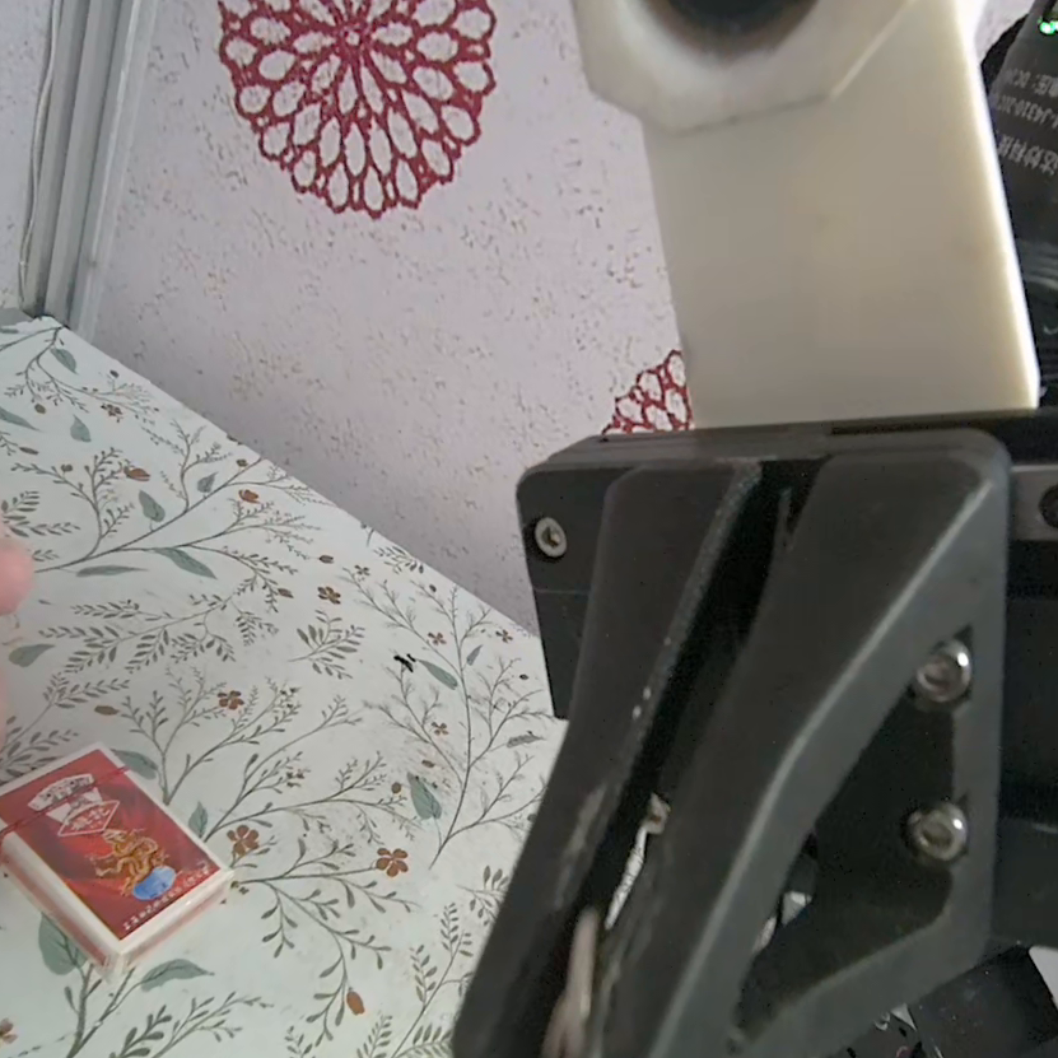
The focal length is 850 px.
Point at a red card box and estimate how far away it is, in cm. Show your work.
Location: (99, 853)
Edge pixels: (28, 775), (173, 930)
Size in pixels = √((173 - 28)² + (930 - 775)²) = 212 px
Physical size ≈ 9.2 cm
Depth = focal length × physical size / size in pixels = 850 × 9.2 / 212 = 36.9 cm
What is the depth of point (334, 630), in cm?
56.9
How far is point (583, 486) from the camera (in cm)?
13.0
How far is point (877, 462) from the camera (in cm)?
10.5
